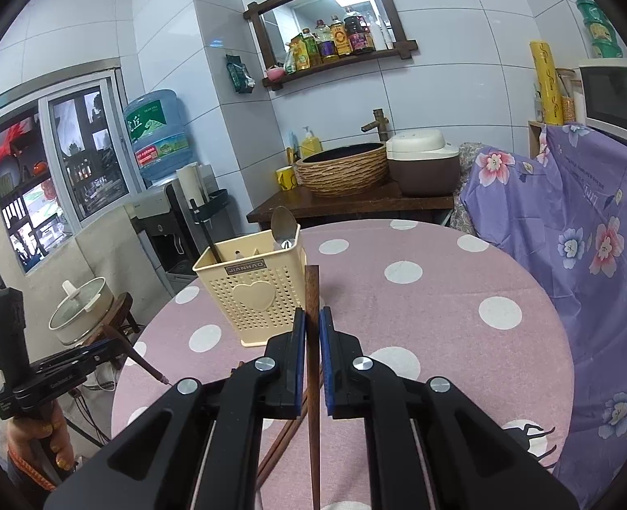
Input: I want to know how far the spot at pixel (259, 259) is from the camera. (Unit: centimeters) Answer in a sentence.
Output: In camera coordinates, the spot at pixel (259, 259) has a depth of 28.7 centimeters.
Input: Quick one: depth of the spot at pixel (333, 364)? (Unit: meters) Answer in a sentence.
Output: The distance from the camera to the spot at pixel (333, 364) is 0.076 meters.
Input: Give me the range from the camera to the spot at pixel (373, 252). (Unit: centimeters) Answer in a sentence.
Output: The camera is separated from the spot at pixel (373, 252) by 52.1 centimeters.
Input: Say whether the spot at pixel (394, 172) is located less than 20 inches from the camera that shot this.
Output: no
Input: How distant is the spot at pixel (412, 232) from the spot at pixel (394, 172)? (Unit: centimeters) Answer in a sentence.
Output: A string stretched from the spot at pixel (394, 172) to the spot at pixel (412, 232) would measure 27.2 centimeters.
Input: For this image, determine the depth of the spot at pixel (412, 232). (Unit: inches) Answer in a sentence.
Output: In this image, the depth of the spot at pixel (412, 232) is roughly 21.6 inches.
